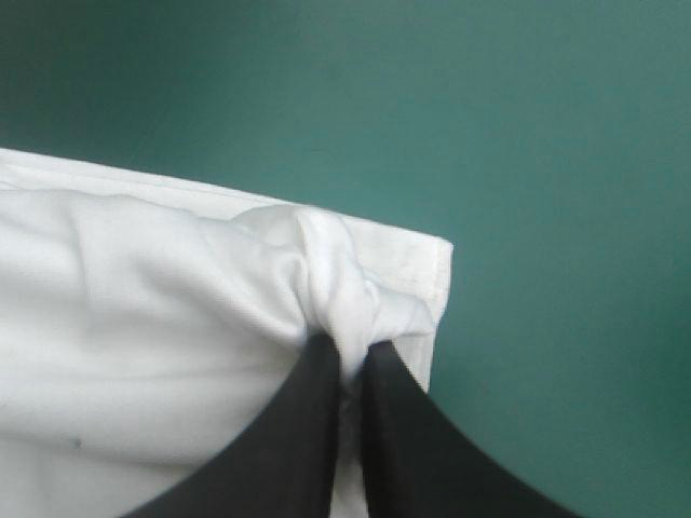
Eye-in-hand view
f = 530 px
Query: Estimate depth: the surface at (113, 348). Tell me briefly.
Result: Approximately 5.3 inches.
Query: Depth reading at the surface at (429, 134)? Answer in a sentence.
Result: I'd estimate 7.1 inches.
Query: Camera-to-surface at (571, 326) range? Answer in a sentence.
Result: I'd say 7.0 inches.
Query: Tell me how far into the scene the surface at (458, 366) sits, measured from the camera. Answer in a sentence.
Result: It's 6.8 inches away.
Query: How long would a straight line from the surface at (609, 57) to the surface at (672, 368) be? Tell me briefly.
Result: Roughly 4.3 inches.
